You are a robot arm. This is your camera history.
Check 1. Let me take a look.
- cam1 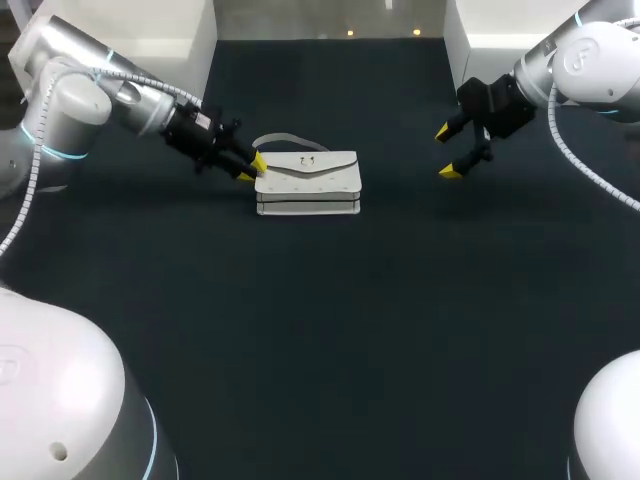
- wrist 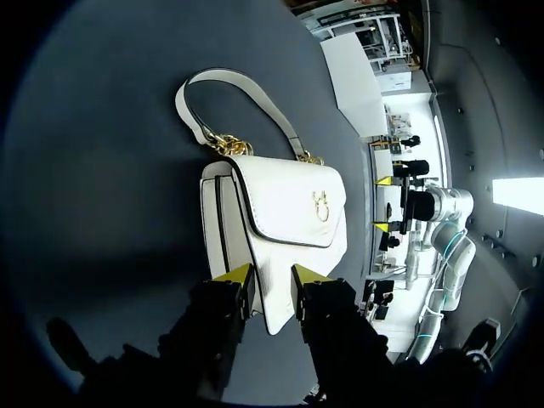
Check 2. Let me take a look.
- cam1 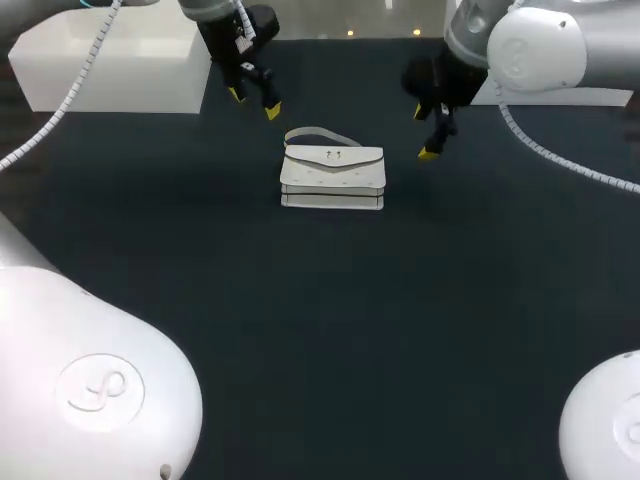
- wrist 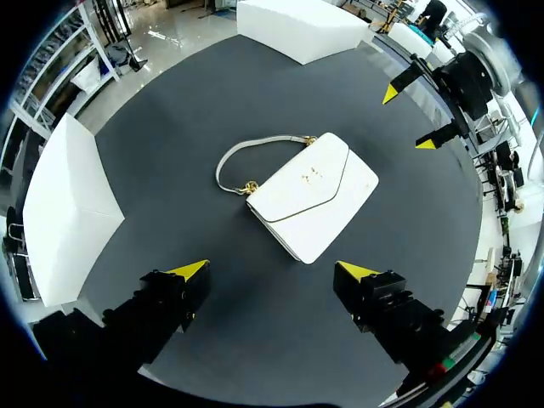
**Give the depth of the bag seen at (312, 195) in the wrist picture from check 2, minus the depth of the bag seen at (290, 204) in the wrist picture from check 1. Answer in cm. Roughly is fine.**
12

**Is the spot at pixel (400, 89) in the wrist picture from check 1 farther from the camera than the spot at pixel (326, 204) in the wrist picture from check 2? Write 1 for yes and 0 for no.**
1

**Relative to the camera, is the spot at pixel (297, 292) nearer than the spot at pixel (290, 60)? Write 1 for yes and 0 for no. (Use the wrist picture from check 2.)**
1

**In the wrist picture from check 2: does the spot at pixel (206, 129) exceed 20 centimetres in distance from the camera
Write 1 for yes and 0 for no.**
1

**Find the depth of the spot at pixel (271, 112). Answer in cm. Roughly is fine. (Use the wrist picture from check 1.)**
22

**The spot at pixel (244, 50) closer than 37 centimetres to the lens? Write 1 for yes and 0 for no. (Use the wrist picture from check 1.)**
1

